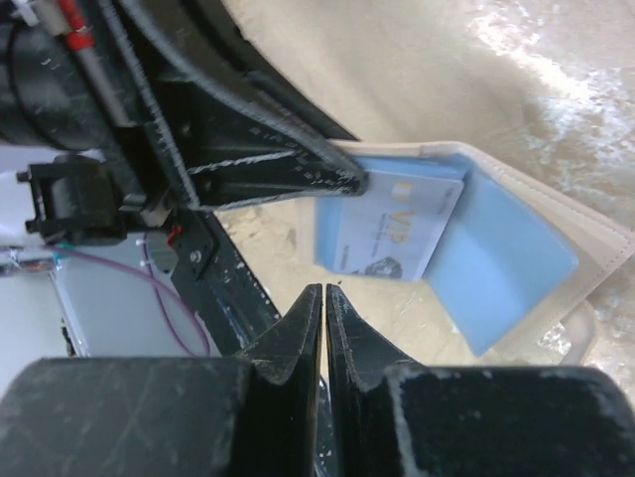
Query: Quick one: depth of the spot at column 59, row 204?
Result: The spot at column 59, row 204 sits about 35.9 centimetres away.
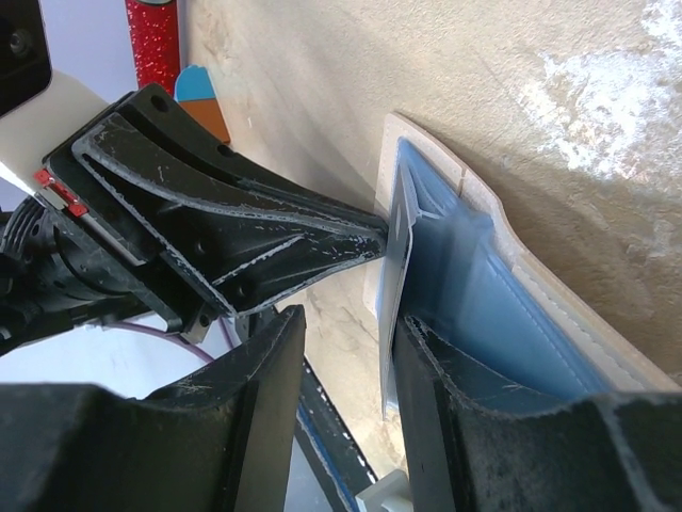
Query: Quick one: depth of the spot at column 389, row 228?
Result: The spot at column 389, row 228 sits about 17.9 centimetres away.
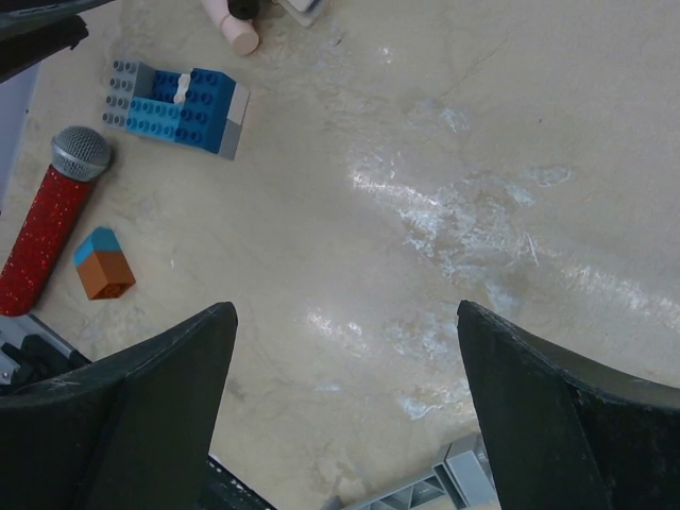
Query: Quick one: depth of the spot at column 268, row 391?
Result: The spot at column 268, row 391 sits about 35.5 centimetres away.
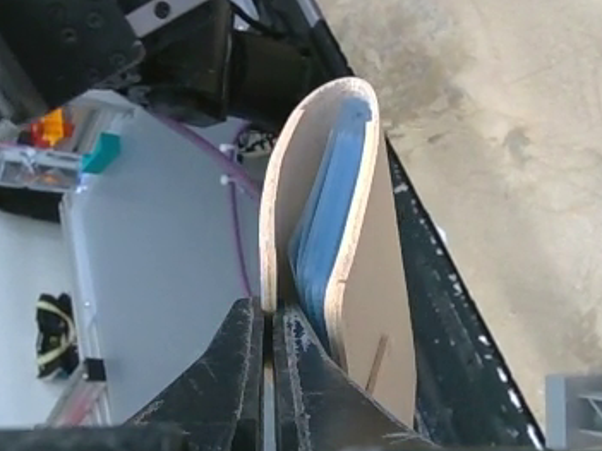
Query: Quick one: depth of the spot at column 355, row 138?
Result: The spot at column 355, row 138 sits about 16.2 centimetres away.
